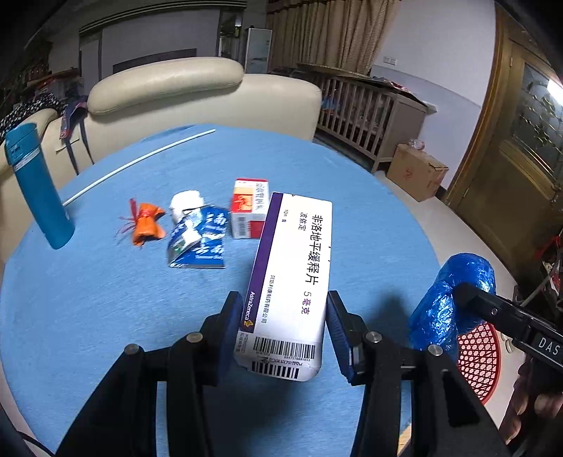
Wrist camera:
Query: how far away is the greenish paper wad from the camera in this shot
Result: The camera can't see the greenish paper wad from here.
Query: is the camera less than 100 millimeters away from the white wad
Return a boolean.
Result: False
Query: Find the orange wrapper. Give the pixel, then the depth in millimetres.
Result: x=146, y=225, 250 millimeters
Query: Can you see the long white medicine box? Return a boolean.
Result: True
